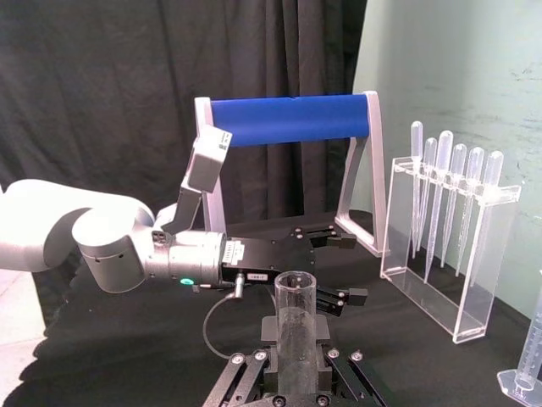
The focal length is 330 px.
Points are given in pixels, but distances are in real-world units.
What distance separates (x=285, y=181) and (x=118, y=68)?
65.7 centimetres

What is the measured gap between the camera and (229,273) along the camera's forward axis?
1.145 ft

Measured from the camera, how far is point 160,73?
1080 mm

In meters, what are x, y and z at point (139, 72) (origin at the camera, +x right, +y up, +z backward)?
(-0.439, 0.443, -1.077)

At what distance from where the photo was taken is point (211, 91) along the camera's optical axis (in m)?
1.105

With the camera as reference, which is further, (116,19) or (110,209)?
(116,19)

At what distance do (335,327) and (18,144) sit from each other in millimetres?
1242

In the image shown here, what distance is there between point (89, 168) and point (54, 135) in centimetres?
15.2

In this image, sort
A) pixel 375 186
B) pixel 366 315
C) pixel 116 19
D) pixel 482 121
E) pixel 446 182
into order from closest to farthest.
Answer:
1. pixel 446 182
2. pixel 366 315
3. pixel 375 186
4. pixel 482 121
5. pixel 116 19

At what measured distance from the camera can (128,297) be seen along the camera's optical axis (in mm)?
506

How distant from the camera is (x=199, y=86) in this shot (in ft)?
3.616

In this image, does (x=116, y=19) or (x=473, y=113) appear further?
(x=116, y=19)

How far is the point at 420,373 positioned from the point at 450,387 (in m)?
0.029

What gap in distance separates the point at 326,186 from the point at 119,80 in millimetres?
760

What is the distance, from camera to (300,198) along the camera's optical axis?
1.086 meters

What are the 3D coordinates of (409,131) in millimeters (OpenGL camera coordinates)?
(424, 245, -1043)

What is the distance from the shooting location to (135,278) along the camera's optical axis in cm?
34.2

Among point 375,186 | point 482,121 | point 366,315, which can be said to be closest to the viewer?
point 366,315

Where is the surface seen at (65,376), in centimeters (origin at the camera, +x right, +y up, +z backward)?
(-23.3, -18.7, -36.9)

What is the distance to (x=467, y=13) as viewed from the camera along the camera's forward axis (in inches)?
30.84

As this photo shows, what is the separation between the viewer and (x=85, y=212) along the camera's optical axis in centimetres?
34.1

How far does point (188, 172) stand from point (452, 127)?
32.51 inches
